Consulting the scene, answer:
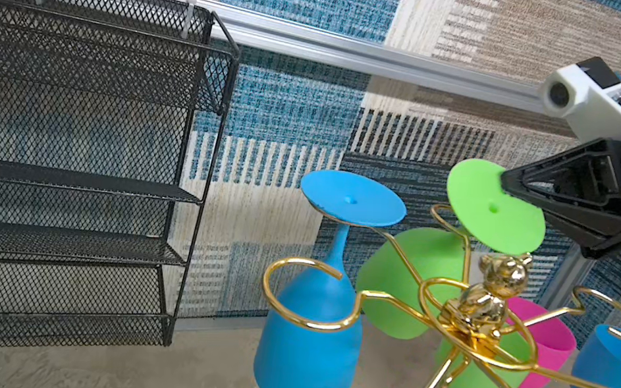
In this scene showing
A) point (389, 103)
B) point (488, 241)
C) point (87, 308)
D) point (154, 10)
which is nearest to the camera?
point (488, 241)

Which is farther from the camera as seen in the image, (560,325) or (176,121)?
(560,325)

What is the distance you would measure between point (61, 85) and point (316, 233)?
0.39m

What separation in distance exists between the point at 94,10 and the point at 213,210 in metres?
0.28

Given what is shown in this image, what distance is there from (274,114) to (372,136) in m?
0.15

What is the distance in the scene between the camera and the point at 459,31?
0.59 metres

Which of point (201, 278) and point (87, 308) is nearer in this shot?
point (87, 308)

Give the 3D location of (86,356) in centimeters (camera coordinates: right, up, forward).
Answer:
(-26.7, -18.0, 50.0)

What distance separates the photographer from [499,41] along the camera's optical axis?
623 millimetres

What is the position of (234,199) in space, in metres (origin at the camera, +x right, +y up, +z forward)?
(-0.106, -0.006, 0.583)

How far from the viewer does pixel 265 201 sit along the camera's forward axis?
0.60m

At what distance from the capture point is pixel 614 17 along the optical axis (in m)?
0.68

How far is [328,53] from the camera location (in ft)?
1.59

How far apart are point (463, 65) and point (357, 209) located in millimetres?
396

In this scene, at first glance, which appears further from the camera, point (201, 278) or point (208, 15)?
point (201, 278)

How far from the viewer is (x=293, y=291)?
0.35m

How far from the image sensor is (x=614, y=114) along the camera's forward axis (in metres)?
0.37

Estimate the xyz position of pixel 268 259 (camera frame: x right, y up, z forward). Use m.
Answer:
(-0.067, -0.089, 0.649)

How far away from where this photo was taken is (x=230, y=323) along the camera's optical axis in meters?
0.64

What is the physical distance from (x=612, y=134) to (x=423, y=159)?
311 millimetres

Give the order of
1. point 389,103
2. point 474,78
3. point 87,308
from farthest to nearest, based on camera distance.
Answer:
1. point 389,103
2. point 474,78
3. point 87,308

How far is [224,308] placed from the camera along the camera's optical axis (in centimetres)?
65.2

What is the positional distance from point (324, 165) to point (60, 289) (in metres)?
0.36
